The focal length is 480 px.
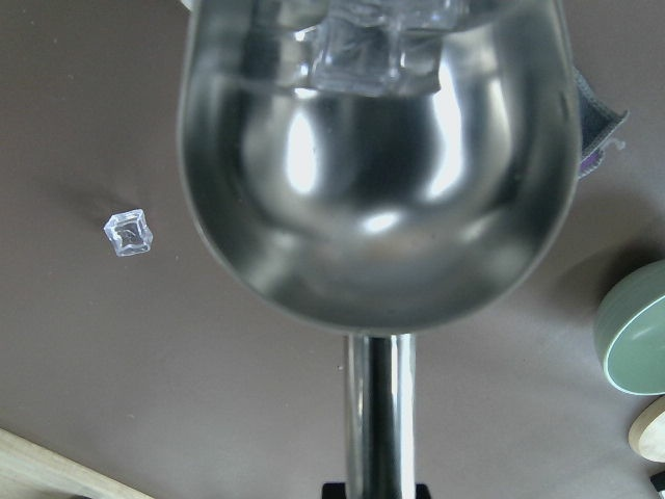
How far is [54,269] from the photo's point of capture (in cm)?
34.4

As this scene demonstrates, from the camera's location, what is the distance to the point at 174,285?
364 mm

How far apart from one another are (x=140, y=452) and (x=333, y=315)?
0.448m

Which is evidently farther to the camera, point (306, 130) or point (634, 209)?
point (634, 209)

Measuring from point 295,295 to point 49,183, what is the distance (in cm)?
26.7

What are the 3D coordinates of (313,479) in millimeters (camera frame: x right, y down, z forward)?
(-23, 257, 531)

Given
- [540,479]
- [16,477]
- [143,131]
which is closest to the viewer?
[143,131]

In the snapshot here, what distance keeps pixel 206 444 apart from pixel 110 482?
0.111 meters

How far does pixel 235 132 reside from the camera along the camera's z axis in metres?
0.122

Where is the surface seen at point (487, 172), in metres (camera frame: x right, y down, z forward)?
(0.040, -0.020, 0.125)

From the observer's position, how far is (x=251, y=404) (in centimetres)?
44.9

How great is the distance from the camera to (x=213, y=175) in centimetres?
12.1

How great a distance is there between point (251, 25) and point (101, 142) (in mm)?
213

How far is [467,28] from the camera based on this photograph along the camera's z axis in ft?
0.417

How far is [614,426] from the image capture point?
21.36 inches

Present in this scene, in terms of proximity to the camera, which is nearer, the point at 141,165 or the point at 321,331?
the point at 141,165

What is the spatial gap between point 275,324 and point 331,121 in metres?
0.299

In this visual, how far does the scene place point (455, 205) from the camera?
0.391 feet

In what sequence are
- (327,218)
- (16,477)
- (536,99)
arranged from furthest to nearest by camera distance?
(16,477)
(536,99)
(327,218)

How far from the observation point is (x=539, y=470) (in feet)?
1.892

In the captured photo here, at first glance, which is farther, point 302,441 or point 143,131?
point 302,441

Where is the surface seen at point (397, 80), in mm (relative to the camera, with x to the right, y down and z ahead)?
(16, -42, 122)

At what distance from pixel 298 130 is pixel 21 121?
0.247m
